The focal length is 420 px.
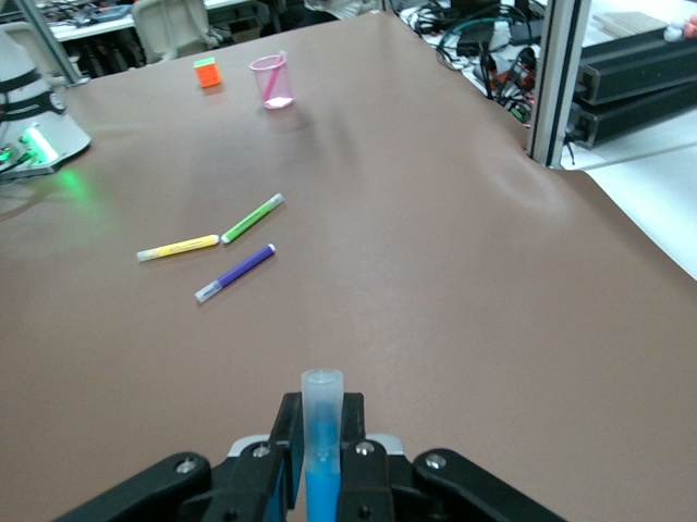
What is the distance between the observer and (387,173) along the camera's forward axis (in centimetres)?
74.5

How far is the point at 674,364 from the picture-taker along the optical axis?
0.41 meters

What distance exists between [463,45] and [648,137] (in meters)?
0.54

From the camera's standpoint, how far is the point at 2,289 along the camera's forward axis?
677mm

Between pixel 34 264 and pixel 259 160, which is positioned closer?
pixel 34 264

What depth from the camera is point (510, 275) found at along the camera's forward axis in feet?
1.73

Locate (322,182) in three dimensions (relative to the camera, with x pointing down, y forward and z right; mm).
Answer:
(-145, 758, -51)

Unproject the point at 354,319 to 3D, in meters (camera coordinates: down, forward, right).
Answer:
(0.069, 0.517, 0.004)

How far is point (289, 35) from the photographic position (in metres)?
1.54

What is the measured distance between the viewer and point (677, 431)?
0.37m

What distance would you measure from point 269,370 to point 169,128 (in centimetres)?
82.6

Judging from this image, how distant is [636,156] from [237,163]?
2.349ft

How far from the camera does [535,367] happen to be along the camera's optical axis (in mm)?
432

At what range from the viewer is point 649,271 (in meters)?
0.50

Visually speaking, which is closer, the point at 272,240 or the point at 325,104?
the point at 272,240

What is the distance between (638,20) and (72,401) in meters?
1.18
